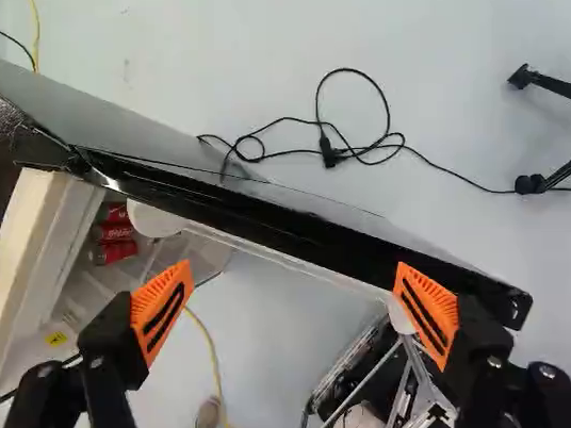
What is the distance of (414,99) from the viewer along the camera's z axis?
92.5 cm

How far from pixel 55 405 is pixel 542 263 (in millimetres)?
1265

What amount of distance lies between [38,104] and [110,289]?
50.5cm

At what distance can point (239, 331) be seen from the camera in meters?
1.13

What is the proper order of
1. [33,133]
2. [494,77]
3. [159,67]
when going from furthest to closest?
[159,67] > [494,77] > [33,133]

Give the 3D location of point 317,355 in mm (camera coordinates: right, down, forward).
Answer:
(136, 585, 1048)

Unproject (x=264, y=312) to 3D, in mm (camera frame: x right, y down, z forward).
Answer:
(-87, 423, 1094)

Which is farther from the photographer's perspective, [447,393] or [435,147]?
[435,147]

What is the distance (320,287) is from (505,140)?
2.857ft

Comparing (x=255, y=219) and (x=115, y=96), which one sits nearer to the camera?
(x=255, y=219)

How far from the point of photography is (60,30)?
1.31 metres

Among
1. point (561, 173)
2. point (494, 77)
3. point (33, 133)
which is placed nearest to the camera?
point (33, 133)

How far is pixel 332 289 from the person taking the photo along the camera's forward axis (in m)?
1.02

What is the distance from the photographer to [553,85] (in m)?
0.72

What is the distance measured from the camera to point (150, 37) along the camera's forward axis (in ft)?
3.89

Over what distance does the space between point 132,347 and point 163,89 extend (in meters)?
1.34

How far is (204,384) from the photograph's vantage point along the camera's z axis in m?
1.19

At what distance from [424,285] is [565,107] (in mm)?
1182

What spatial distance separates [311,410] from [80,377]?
113.8cm

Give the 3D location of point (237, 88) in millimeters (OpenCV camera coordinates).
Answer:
(-205, -535, 1092)

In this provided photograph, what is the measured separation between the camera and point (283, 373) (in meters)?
1.09

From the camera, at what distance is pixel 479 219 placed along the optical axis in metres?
0.90

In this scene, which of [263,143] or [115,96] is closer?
[263,143]
